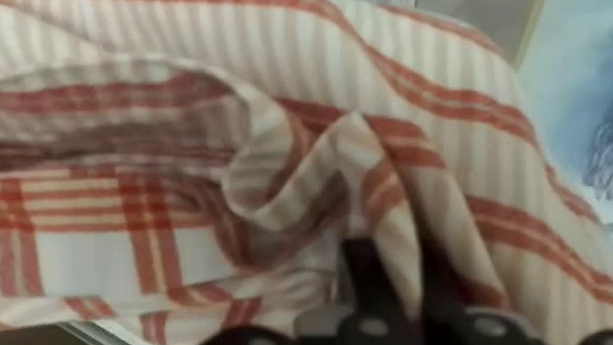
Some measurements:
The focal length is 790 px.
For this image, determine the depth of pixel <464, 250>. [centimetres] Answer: approximately 15.4 centimetres
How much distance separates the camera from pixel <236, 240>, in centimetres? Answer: approximately 17.0 centimetres
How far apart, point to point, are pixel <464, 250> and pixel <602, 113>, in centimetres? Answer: approximately 51.5 centimetres
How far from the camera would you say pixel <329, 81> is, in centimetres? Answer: approximately 17.2 centimetres
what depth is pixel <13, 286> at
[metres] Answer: approximately 0.162 metres
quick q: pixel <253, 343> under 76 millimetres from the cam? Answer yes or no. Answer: no
